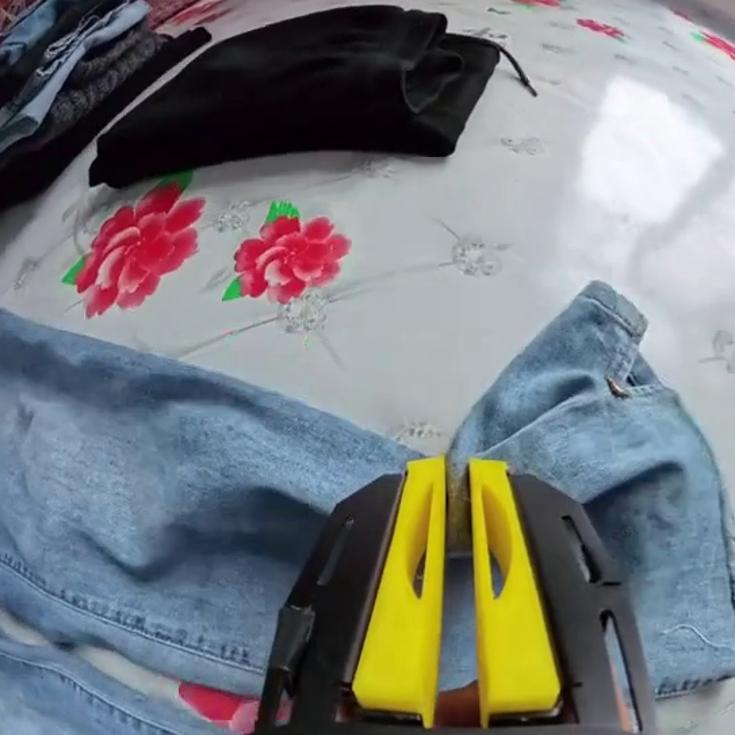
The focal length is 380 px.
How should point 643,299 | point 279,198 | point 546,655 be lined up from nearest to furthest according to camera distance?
point 546,655
point 643,299
point 279,198

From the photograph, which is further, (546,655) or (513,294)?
(513,294)

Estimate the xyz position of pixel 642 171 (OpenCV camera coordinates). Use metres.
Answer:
(0.223, -0.191, 0.264)

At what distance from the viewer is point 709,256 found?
22.2cm

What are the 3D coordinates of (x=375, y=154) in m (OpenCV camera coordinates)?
(0.000, -0.172, 0.295)

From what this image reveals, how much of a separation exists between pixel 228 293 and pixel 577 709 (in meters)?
0.279

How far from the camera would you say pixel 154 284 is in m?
0.281

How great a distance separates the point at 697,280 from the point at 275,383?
0.991ft

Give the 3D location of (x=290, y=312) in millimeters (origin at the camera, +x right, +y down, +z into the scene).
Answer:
(-49, -36, 244)

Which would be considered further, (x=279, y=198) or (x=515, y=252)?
(x=279, y=198)

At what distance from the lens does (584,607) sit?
55mm

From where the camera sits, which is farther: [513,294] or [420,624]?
[513,294]

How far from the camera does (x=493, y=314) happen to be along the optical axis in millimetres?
221

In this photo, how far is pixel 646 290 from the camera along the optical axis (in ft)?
0.706

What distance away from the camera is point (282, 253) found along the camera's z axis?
0.266 metres

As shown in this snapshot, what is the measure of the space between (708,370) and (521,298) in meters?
0.136

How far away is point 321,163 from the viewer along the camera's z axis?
30.0 centimetres

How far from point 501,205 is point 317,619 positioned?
0.275m

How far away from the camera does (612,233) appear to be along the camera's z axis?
23.7 centimetres

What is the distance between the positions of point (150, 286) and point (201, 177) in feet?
0.380

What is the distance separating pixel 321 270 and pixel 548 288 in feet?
0.475

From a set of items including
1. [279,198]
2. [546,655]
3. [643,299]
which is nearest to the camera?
[546,655]

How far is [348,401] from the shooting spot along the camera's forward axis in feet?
0.700
